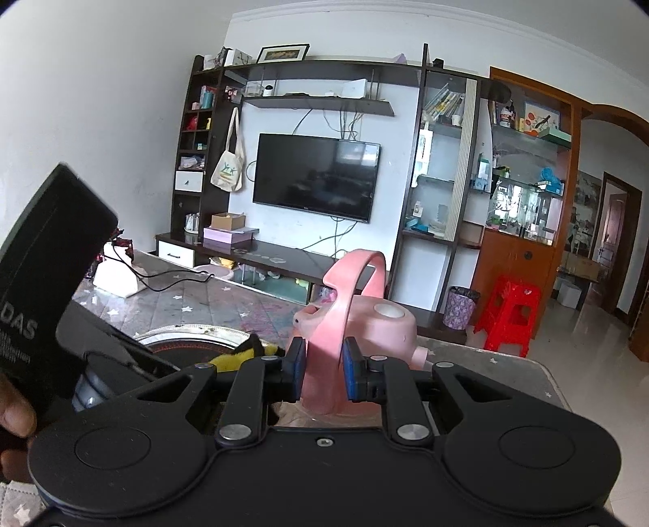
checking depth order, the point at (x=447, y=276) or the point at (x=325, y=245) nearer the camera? point at (x=447, y=276)
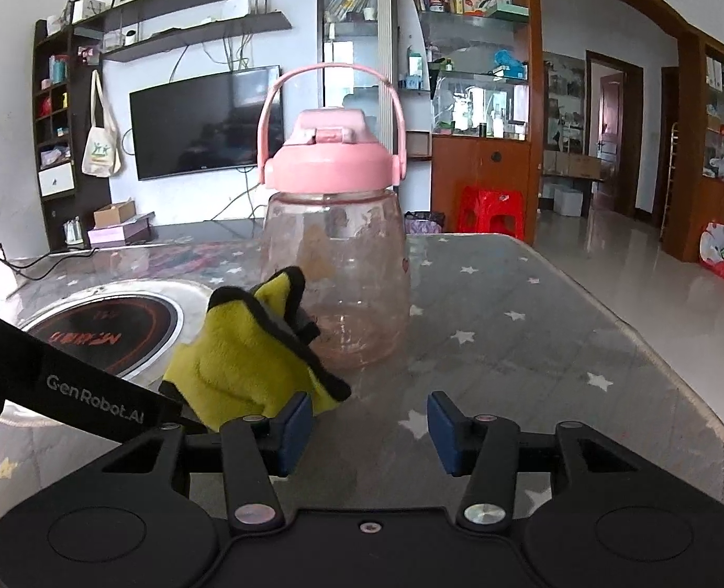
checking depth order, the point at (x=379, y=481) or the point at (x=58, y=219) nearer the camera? point at (x=379, y=481)
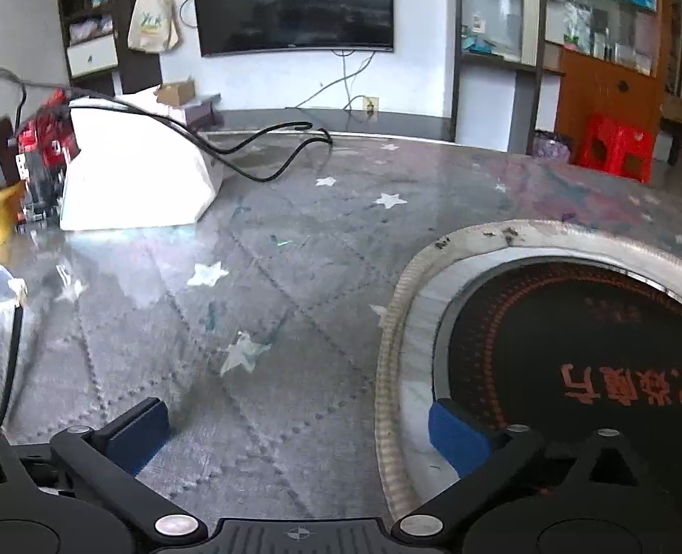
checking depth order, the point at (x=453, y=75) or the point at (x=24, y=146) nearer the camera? point at (x=24, y=146)
